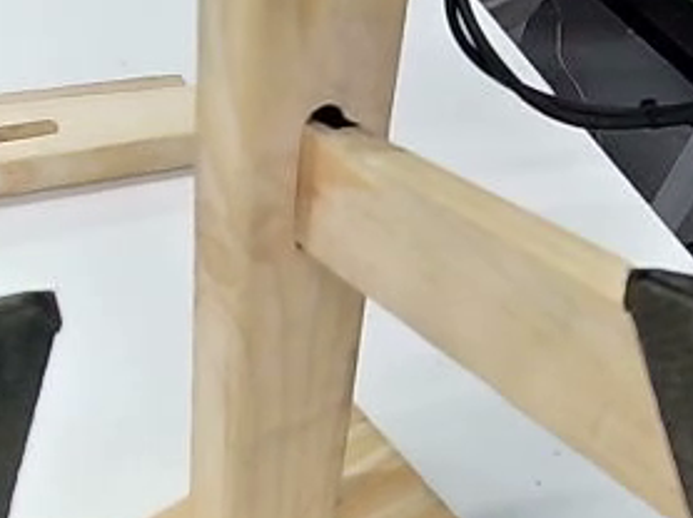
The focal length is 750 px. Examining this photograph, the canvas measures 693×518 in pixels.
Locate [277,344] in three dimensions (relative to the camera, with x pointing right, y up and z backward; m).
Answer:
(-0.015, -0.019, -0.166)

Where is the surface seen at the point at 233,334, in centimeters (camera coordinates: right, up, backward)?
(-2.4, -1.6, -15.9)

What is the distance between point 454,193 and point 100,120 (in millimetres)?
255

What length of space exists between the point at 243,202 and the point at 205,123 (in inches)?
0.65

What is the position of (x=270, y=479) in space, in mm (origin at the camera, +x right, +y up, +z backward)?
(-19, -55, -184)

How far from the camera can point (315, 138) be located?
0.142 meters

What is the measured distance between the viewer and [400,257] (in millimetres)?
139

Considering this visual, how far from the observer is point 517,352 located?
0.129m

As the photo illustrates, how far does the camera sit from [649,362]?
0.093 m

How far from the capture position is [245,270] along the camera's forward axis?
0.495 feet

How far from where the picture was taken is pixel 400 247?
0.452 feet

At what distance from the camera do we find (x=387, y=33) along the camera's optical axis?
144mm

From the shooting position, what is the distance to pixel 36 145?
0.321m

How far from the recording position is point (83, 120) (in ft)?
1.116
